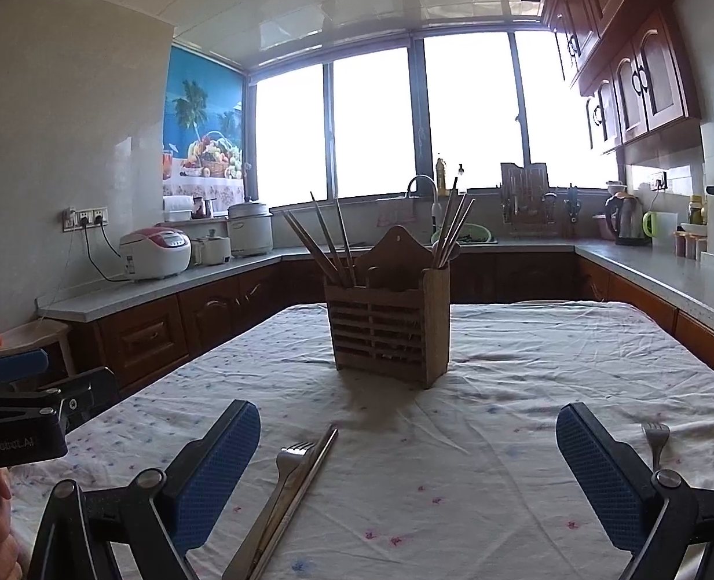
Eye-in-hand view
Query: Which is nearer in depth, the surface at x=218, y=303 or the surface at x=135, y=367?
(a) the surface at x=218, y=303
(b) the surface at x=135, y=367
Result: b
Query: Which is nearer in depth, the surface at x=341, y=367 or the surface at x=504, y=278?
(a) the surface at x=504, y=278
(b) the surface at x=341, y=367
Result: b
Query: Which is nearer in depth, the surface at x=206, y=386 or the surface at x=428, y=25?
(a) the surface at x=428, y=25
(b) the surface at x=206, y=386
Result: b
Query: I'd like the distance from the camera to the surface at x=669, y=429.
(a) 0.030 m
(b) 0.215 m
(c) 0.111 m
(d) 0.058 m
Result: b
